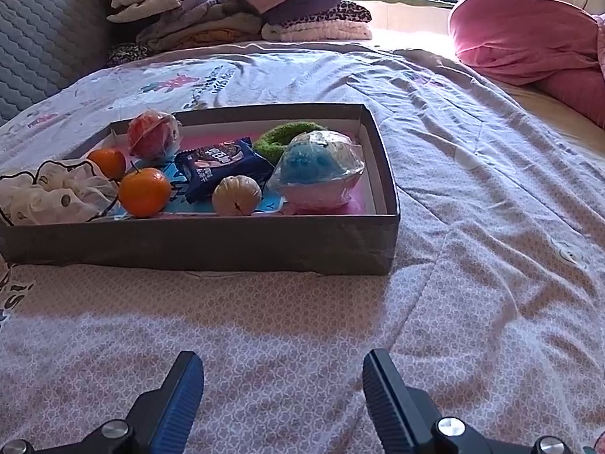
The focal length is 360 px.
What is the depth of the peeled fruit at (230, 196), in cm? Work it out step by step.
True size ≈ 3.2 cm
Edge pixels: (212, 196), (261, 196)
Size in pixels = 261 − 212 = 49 px
Depth = focal length × true size / size in pixels = 360 × 3.2 / 49 = 23.5 cm
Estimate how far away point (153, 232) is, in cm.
19.6
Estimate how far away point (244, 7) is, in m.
1.076
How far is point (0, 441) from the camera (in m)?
0.117
